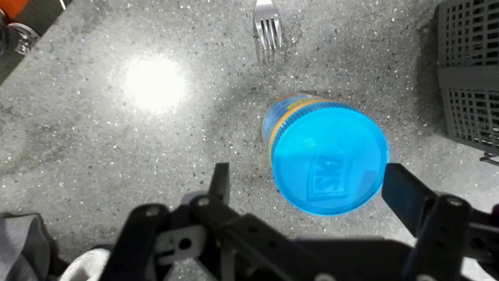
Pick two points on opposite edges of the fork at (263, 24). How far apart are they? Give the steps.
True size ≈ 2.3 cm
Edges: (255, 25), (279, 23)
Size in the image = √((279 - 255)² + (25 - 23)²) = 24 px
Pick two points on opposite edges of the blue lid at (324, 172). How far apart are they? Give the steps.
True size ≈ 7.2 cm
Edges: (313, 213), (344, 105)
Size in the image = √((344 - 313)² + (213 - 105)²) = 112 px
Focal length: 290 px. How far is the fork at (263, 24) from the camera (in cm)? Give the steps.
Distance from the camera = focal length × true size / size in the image = 290 × 2.3 / 24 = 27.8 cm
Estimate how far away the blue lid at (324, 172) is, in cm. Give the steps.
Distance from the camera = focal length × true size / size in the image = 290 × 7.2 / 112 = 18.6 cm
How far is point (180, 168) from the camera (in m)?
0.314
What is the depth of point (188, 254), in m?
0.117
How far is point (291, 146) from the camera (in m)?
0.171
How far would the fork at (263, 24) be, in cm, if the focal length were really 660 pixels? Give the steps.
Distance from the camera = focal length × true size / size in the image = 660 × 2.3 / 24 = 63.2 cm
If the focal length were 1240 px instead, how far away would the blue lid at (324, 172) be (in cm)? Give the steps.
Distance from the camera = focal length × true size / size in the image = 1240 × 7.2 / 112 = 79.7 cm
